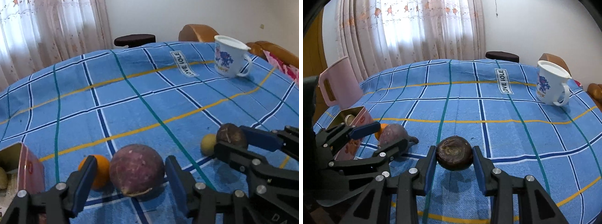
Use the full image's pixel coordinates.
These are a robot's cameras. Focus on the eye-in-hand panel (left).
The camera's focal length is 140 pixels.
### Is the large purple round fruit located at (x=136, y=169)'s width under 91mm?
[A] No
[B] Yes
[B] Yes

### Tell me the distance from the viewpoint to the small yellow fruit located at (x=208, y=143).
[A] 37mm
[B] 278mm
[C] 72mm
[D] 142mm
[D] 142mm

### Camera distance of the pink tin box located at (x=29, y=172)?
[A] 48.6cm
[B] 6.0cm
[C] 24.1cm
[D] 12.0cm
[D] 12.0cm

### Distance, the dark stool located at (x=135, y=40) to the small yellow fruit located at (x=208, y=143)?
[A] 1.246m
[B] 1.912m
[B] 1.912m

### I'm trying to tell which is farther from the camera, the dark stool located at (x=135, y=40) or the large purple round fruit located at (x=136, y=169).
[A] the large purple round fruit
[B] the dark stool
[B] the dark stool

